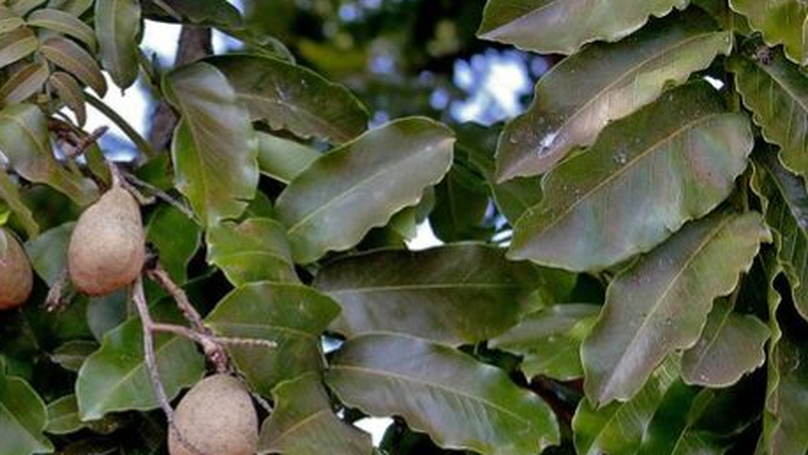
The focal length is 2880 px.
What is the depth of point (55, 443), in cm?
148.3
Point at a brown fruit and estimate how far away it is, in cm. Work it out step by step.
Pixel: (108, 244)
Edges: (92, 295), (124, 189)
Size in pixels = √((124 − 92)² + (295 − 189)²) = 111 px
Real size ≈ 5.4 cm
Distance from the camera = focal length × real size ÷ size in pixels = 2880 × 5.4 ÷ 111 = 140.1 cm
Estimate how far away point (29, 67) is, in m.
1.454
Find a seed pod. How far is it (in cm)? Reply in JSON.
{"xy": [214, 431], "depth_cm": 137.5}
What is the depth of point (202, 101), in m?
1.512
